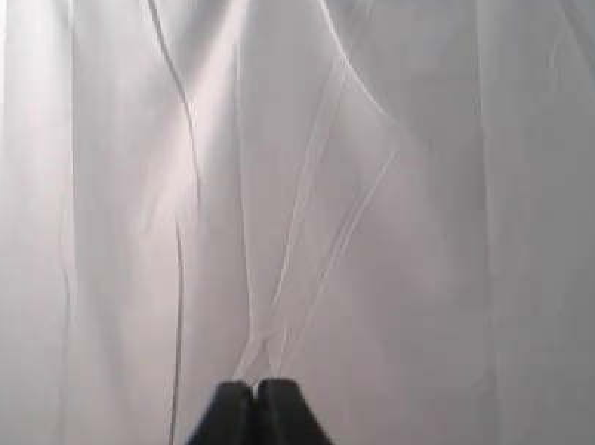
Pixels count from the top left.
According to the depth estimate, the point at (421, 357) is 813 millimeters from the camera.
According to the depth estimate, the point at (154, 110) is 971 millimeters from the camera.
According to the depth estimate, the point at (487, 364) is 788 millimeters from the camera.
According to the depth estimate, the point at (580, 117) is 801 millimeters from the camera.
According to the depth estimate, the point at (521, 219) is 800 millimeters from the camera.
